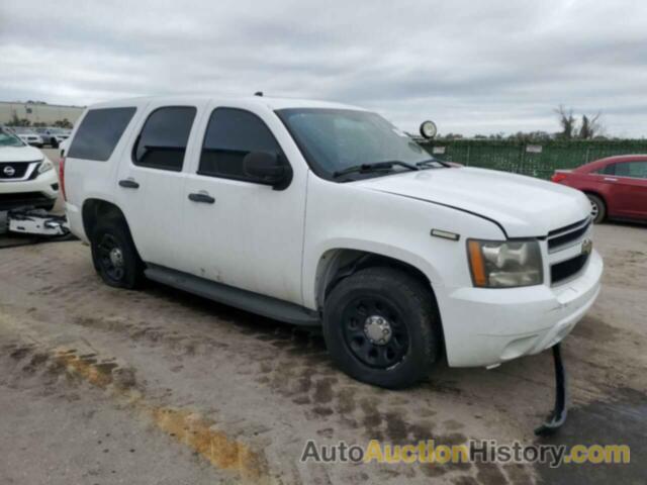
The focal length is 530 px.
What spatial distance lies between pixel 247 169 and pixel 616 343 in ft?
10.5

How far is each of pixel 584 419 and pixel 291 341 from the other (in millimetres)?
2118

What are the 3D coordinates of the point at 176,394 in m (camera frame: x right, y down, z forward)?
(-0.93, 0.96, 3.34)

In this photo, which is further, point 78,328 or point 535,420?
point 78,328

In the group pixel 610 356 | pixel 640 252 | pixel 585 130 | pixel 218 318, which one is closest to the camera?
pixel 610 356

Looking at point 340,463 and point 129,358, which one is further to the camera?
point 129,358

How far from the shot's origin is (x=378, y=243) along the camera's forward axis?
320cm

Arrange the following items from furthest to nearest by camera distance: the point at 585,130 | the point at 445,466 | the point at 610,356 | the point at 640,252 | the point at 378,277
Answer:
the point at 585,130, the point at 640,252, the point at 610,356, the point at 378,277, the point at 445,466

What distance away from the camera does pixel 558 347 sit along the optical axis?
11.4 feet

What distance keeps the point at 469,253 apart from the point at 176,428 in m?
1.90

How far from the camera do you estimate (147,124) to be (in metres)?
4.86

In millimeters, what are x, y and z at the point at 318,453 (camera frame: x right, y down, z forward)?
(-24, 1105, 2781)

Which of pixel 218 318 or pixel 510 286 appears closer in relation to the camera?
pixel 510 286

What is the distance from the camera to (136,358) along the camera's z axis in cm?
386

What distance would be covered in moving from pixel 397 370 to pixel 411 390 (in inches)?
9.0

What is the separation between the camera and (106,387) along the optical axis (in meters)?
3.42

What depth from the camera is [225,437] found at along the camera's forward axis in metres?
2.89

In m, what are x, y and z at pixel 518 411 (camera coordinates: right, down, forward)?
(1.18, 1.03, 3.22)

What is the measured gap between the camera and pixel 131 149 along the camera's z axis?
16.1ft

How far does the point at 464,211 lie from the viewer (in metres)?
2.96

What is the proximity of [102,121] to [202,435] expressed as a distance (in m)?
3.72

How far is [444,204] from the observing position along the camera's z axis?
3.03 meters

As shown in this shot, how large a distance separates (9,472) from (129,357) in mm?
1320
